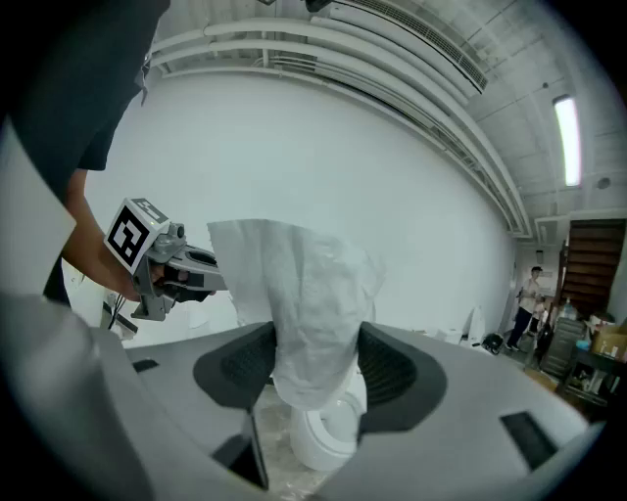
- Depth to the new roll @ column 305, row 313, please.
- Roughly 92 millimeters
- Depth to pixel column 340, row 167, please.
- Roughly 982 millimeters
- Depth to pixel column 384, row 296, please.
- Roughly 1081 millimeters
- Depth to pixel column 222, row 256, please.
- Roughly 105 millimeters
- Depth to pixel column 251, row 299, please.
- Roughly 104 millimeters
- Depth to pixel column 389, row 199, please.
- Roughly 1062 millimeters
